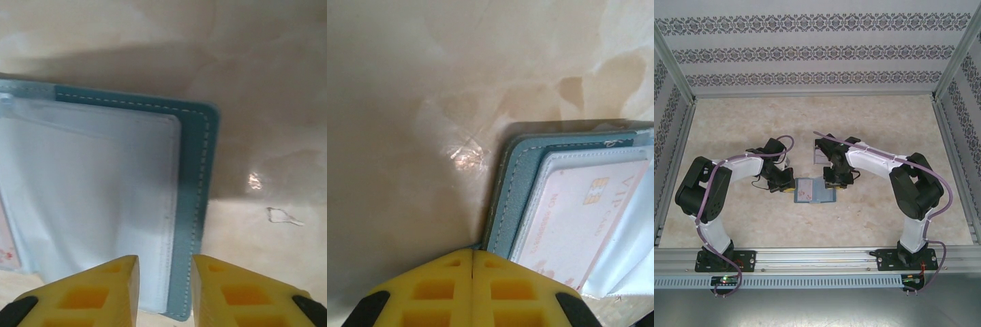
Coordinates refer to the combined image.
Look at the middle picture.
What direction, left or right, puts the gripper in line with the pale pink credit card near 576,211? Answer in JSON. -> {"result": "right"}
